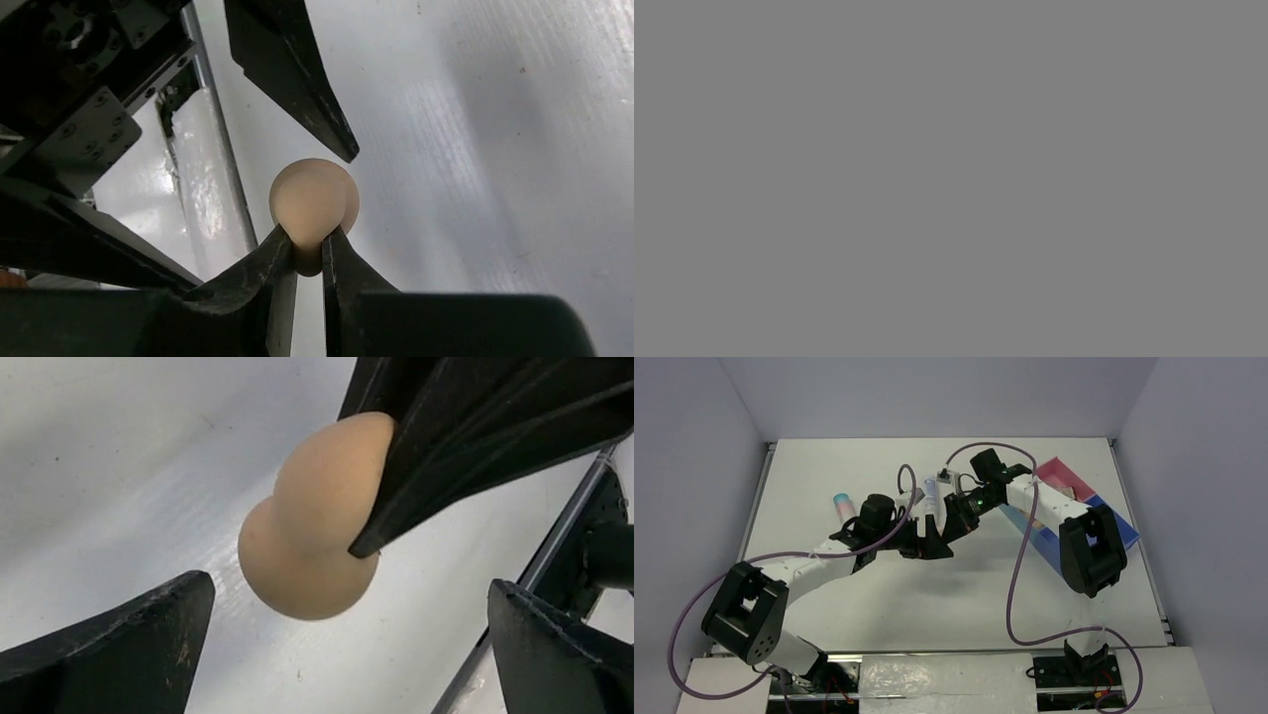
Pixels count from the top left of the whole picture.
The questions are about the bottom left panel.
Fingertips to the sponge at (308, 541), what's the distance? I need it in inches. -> 1.7
